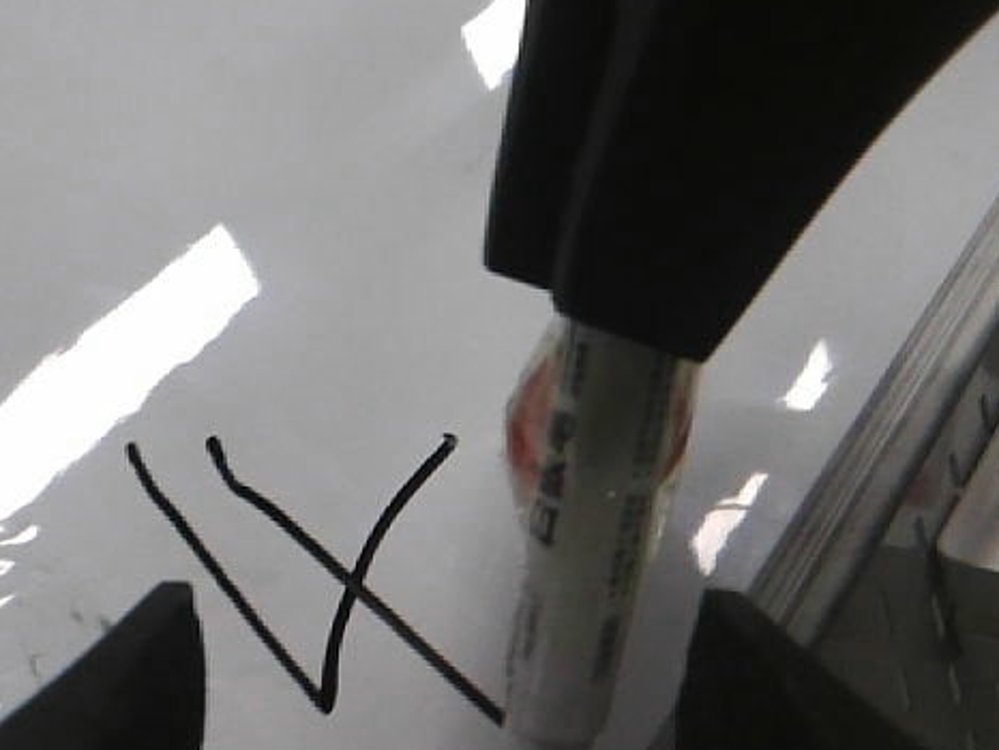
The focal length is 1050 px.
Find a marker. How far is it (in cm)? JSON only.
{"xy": [622, 393], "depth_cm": 13.1}
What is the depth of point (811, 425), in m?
0.28
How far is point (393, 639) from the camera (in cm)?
22.9
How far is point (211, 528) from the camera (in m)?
0.23
